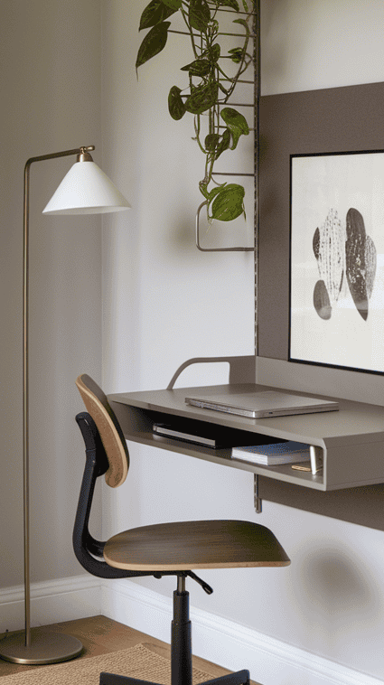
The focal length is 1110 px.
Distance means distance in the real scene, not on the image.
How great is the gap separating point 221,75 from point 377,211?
658mm

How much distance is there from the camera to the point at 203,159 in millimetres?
3220

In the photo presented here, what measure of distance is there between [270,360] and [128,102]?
1.06 m

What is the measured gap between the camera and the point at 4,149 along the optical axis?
11.4ft

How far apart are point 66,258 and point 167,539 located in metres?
1.30

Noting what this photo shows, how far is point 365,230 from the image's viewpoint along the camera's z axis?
8.81ft

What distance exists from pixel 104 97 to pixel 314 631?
1.84 m

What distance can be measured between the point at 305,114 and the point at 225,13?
46 cm

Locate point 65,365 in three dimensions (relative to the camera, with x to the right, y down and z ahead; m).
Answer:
(-0.42, 0.07, 3.64)

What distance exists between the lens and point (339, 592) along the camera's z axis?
2.86 m

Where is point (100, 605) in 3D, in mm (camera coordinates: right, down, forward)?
(-307, 881, 3776)

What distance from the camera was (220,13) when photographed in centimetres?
311

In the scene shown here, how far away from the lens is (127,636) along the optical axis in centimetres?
354

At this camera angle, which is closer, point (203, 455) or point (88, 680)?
point (203, 455)

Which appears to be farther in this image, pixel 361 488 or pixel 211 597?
pixel 211 597

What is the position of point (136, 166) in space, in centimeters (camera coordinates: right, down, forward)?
(-18, -56, 352)

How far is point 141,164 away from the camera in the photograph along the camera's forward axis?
3.50 metres

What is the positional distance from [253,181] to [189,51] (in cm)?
47

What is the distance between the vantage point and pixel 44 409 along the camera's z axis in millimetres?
3610

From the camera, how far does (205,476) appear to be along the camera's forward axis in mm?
3330
